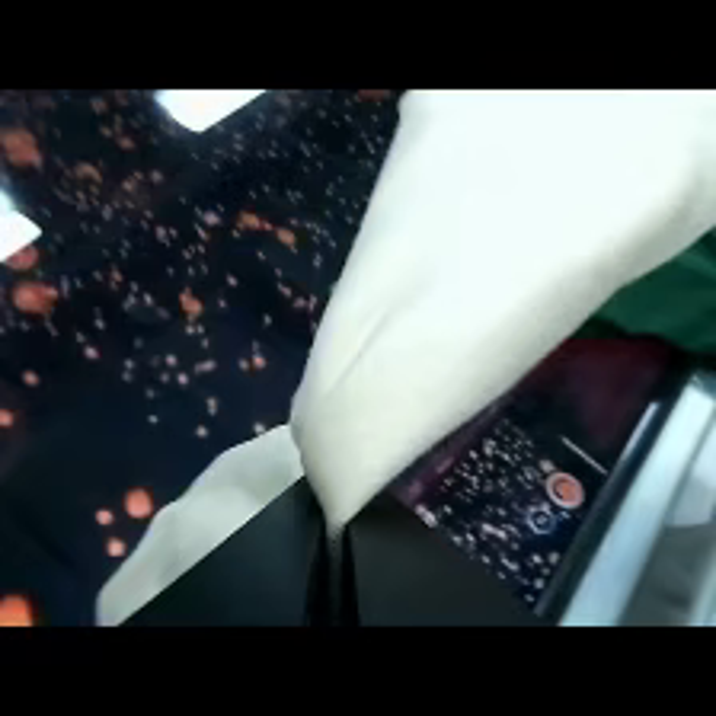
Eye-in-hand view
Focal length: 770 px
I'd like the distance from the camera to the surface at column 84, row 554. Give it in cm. 65.3cm
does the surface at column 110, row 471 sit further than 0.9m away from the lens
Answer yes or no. No
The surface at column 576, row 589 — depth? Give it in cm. 70.2cm
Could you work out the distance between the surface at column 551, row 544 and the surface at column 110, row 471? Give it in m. 0.420m
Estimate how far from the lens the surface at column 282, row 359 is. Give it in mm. 800mm
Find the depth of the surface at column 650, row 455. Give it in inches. 32.0in
